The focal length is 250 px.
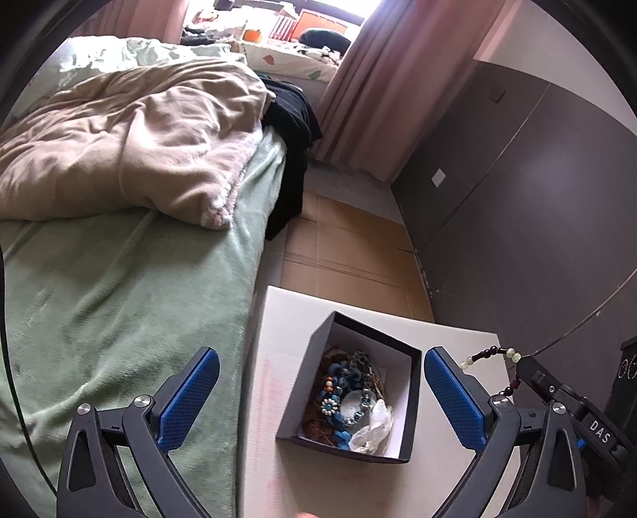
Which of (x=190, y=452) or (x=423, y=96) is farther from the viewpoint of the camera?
(x=423, y=96)

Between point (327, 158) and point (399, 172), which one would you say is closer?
point (327, 158)

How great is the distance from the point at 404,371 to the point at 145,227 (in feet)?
1.103

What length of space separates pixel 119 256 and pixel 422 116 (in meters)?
1.553

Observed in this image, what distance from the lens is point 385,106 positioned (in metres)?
1.132

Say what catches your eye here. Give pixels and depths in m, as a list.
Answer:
- pale table (279,319): 0.255 m
- black box (414,403): 0.191 m

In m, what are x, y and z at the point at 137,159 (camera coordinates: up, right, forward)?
(0.137, -0.212, 0.201)

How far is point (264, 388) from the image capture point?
0.672ft

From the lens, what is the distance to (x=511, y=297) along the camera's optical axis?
0.653 m

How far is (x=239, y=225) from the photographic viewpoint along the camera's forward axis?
318 millimetres

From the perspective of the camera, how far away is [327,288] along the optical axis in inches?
35.30

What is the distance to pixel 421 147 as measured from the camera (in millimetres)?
1340

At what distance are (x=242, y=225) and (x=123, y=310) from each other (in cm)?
19.4

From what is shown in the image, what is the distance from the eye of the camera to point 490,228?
2.597 ft

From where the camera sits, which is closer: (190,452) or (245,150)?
(190,452)

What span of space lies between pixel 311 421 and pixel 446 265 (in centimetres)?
102.3

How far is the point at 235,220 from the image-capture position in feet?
1.043

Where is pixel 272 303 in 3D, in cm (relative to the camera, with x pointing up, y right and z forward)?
(-2.8, -5.2, 26.3)
